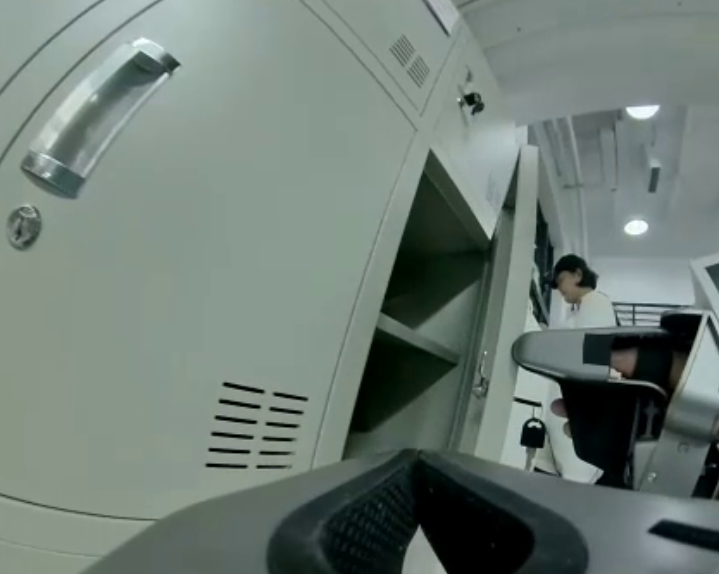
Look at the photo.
(1) What depth does the camera see the shelf at [418, 342] at (cm)? Roughly is fine. Use a full sentence.
Solution: In this image, the depth of the shelf at [418, 342] is roughly 38 cm.
(2) How far into the scene is pixel [214, 185], counting from the camera (cm)? Roughly is fine. Use a full sentence.
Solution: The distance from the camera to pixel [214, 185] comes out to 16 cm.
(3) Pixel [231, 302] — depth (cm)? Roughly is fine. Use a full sentence.
Solution: By my estimate, pixel [231, 302] is 17 cm from the camera.
(4) Estimate the distance between the camera and pixel [304, 343]. Give it in cm. Roughly is fine. Use a full sentence.
Solution: The distance from the camera to pixel [304, 343] comes out to 20 cm.
(5) If I drew a straight line from pixel [178, 340] to the shelf at [418, 342], how long would it be (cm)? Roughly is fine. Use a full sentence.
Solution: In the real scene, pixel [178, 340] and the shelf at [418, 342] are separated by 31 cm, point to point.
